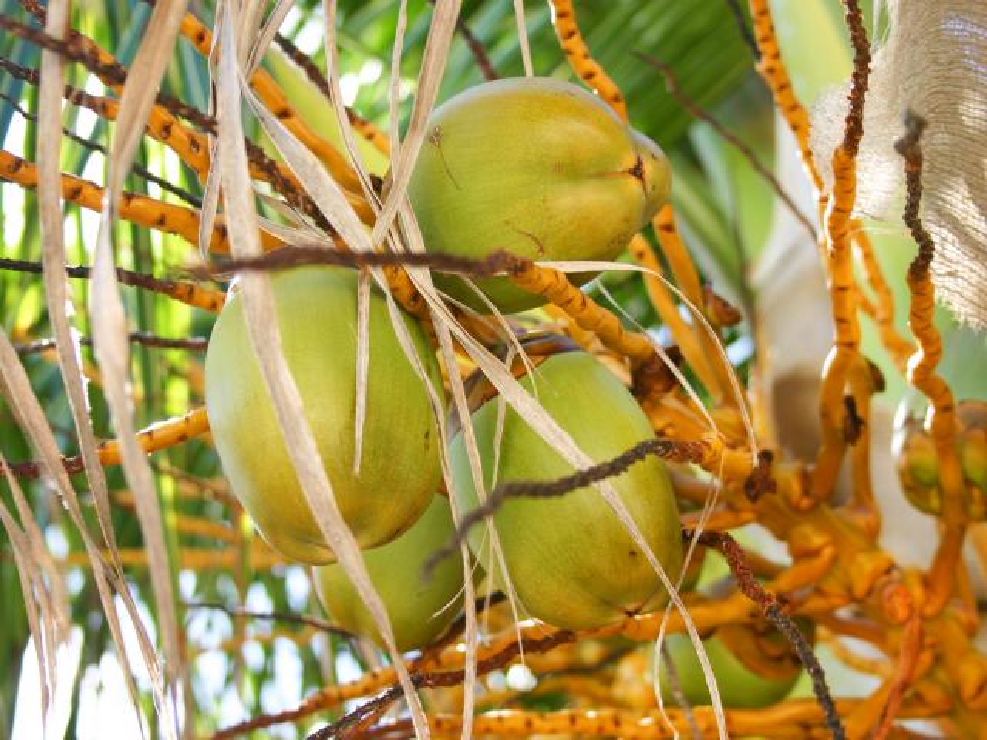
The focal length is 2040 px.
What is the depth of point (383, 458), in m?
1.550
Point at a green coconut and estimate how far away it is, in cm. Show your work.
Pixel: (326, 415)
Endpoints: (282, 273), (363, 544)
Size in pixels = √((363 − 282)² + (544 − 273)²) = 283 px
Actual size ≈ 21.5 cm
Distance from the camera = focal length × actual size ÷ size in pixels = 2040 × 21.5 ÷ 283 = 155.0 cm
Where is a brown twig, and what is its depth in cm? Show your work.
Pixel: (565, 486)
Endpoints: (423, 569), (697, 443)
Size in pixels = √((697 − 423)² + (569 − 443)²) = 302 px
Actual size ≈ 20.6 cm
Distance from the camera = focal length × actual size ÷ size in pixels = 2040 × 20.6 ÷ 302 = 139.2 cm
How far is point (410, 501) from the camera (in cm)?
158.6
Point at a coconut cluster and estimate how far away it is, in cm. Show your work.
Pixel: (395, 472)
Endpoints: (400, 648), (543, 79)
Size in pixels = √((543 − 400)² + (648 − 79)²) = 587 px
Actual size ≈ 47.1 cm
Distance from the camera = focal length × actual size ÷ size in pixels = 2040 × 47.1 ÷ 587 = 163.7 cm
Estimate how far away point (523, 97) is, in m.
1.660
